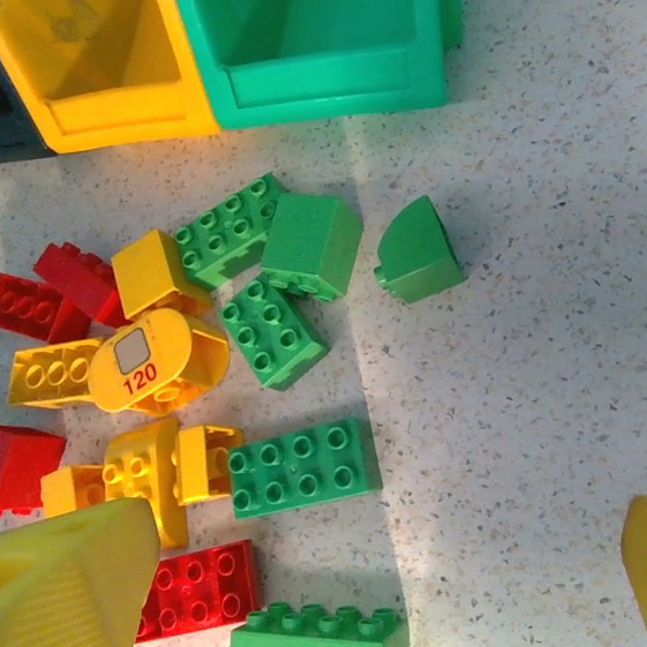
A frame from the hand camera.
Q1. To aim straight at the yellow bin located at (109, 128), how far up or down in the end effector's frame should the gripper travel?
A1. Move 1.7 inches up.

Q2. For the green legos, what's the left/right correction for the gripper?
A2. My estimate is 1.3 inches left.

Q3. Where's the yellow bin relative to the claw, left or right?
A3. From what I can see, left.

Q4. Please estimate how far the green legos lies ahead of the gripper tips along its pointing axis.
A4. The green legos is 4.2 inches ahead.

